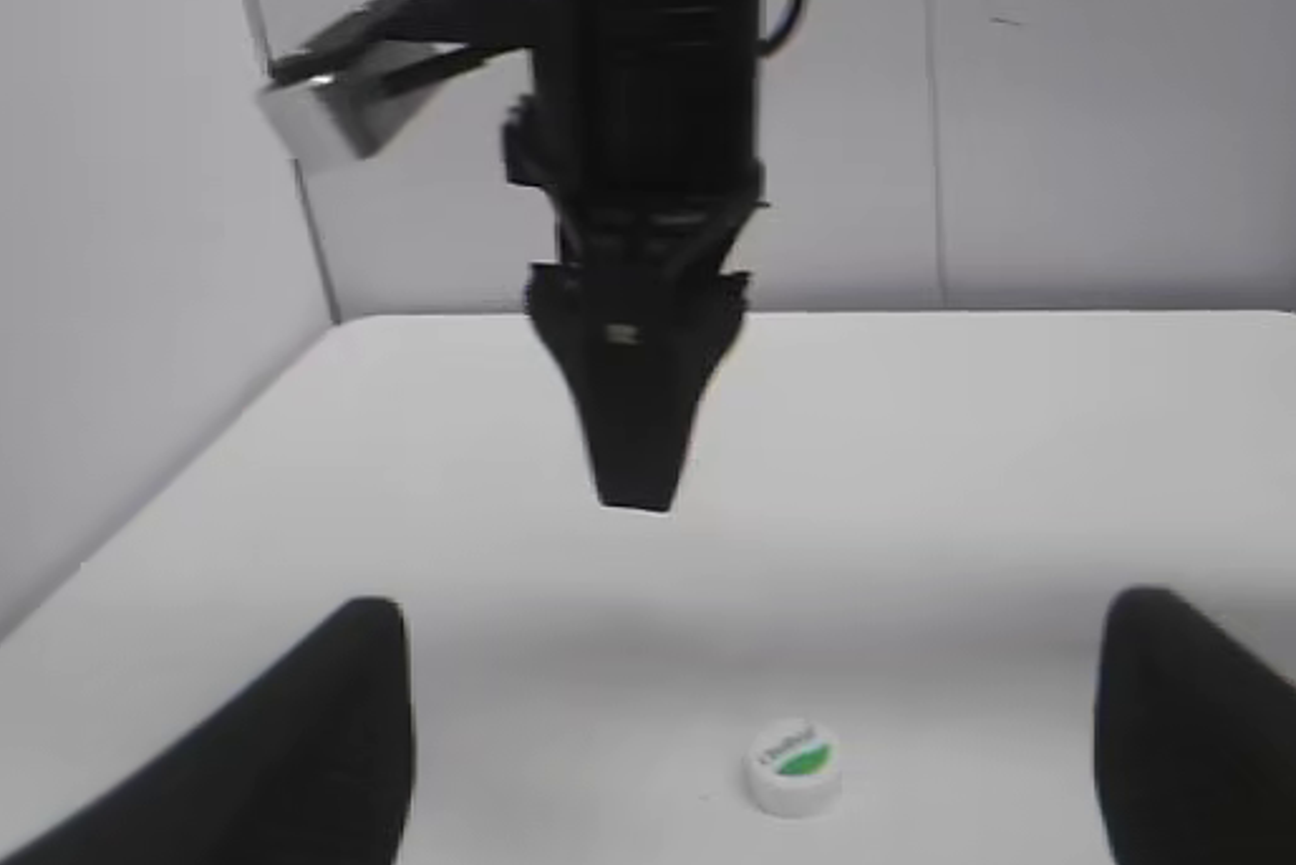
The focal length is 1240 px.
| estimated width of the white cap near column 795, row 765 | 30 mm. |
